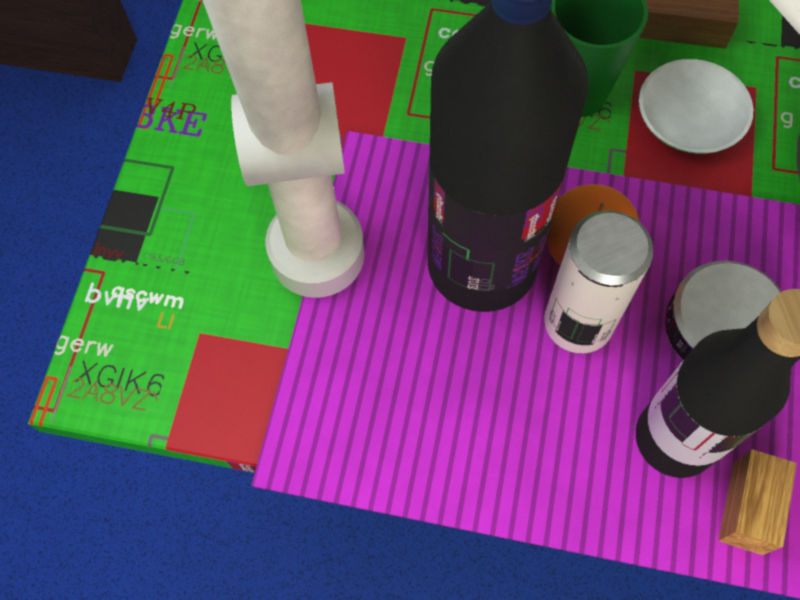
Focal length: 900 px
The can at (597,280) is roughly 50 mm across.
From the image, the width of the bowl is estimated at 91 mm.
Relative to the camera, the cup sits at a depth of 744 mm.
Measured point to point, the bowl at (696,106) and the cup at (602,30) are 106 mm apart.
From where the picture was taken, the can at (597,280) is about 565 mm away.
